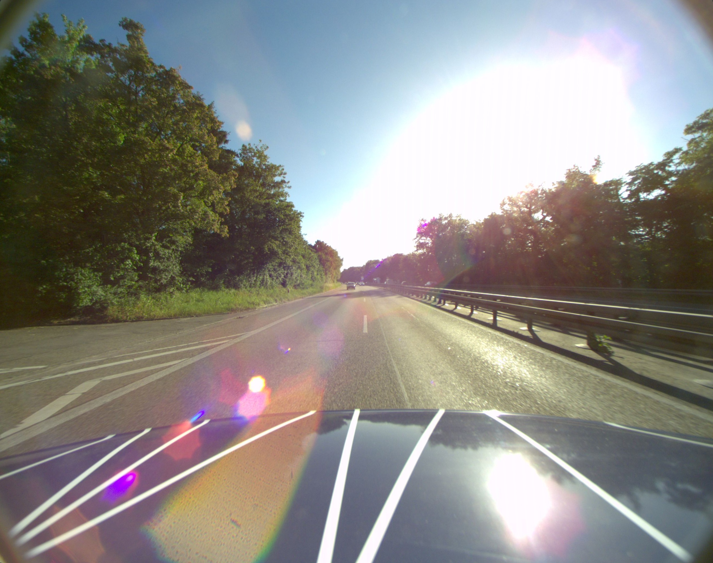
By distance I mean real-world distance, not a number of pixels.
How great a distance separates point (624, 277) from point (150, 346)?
33.7 meters

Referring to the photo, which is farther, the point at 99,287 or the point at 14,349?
the point at 99,287

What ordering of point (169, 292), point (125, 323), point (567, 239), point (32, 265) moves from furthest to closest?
point (567, 239), point (169, 292), point (125, 323), point (32, 265)

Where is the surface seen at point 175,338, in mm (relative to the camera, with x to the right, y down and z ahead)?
(-6313, 1879, 8646)

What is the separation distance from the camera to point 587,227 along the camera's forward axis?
2241 cm

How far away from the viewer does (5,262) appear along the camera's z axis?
28.3 feet

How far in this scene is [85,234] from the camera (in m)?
8.88

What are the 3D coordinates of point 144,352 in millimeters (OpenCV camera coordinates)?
(-5794, 1861, 6806)

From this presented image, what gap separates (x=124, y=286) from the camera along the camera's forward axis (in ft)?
35.9

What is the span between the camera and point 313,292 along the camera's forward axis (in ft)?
106

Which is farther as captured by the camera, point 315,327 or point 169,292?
point 169,292

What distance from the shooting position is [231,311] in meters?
14.3

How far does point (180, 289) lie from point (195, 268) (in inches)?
115

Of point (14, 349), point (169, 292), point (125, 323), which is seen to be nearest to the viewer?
point (14, 349)

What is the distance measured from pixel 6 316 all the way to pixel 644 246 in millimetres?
41158

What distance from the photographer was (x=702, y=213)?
14.6 m

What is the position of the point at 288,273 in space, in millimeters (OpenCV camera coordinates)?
(-9855, -1594, 35502)

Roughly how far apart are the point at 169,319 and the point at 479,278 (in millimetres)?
44853

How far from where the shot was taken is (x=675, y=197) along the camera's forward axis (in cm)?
1770

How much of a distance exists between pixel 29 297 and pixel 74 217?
11.3 ft

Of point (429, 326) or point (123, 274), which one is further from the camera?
point (123, 274)

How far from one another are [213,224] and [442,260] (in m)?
58.9

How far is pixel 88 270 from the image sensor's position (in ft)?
32.2
